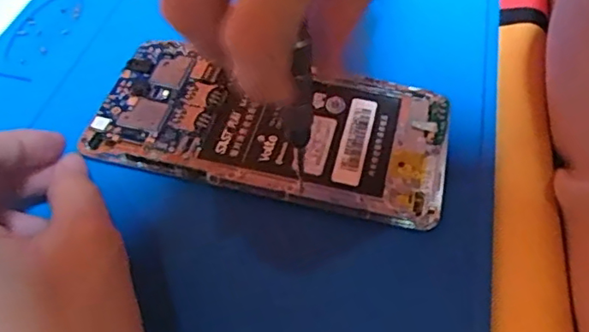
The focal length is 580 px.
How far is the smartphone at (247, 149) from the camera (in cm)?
23.5
